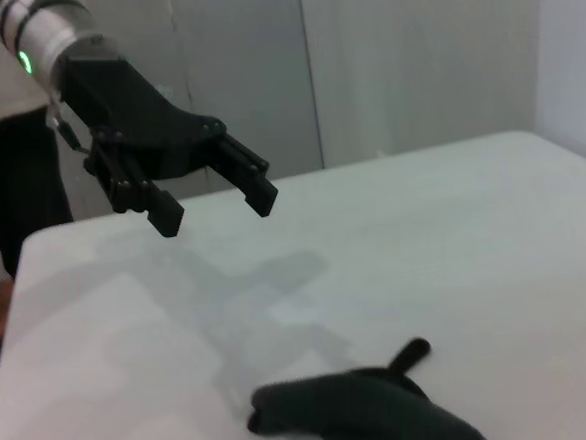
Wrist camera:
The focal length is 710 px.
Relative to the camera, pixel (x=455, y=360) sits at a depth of 47.6 cm.
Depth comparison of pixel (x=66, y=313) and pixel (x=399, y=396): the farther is pixel (x=66, y=313).
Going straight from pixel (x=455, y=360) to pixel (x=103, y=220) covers 41.7 cm.
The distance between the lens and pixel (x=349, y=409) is 41.3 cm.
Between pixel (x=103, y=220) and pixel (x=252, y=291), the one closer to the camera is pixel (x=252, y=291).
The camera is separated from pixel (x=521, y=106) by 100.2 cm.
